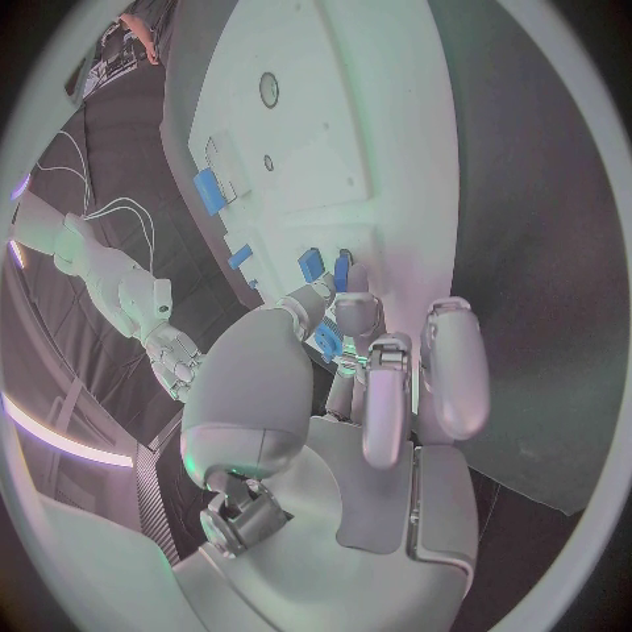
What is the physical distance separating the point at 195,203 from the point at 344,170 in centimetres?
55.6

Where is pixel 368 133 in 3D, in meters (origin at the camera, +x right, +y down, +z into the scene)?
(0.027, -0.081, 0.077)

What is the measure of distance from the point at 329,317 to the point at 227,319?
127.8cm

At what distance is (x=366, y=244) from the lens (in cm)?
11.9

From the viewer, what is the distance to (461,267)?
0.089 meters

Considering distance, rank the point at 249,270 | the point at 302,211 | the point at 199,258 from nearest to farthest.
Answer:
the point at 302,211 → the point at 249,270 → the point at 199,258

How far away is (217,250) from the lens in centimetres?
53.5

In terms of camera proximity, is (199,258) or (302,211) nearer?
(302,211)

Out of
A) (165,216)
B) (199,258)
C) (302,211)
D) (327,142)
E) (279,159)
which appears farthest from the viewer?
(199,258)

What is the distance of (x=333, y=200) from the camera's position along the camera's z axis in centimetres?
11.5

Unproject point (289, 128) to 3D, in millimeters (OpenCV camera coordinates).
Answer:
(-21, -108, 100)

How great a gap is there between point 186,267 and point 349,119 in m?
1.215

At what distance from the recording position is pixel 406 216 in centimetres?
9.4

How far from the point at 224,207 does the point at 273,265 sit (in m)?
0.140

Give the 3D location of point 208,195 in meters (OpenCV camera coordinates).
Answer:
(-0.175, -0.156, 0.229)

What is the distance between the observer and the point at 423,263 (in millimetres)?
103

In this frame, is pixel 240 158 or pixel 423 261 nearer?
pixel 423 261

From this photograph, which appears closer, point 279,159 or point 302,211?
point 279,159

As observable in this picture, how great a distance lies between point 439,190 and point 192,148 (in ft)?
1.273

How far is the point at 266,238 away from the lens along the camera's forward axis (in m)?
0.231

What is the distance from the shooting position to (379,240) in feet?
0.383

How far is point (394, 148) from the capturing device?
0.074m

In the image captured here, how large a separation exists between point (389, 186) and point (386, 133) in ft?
0.081
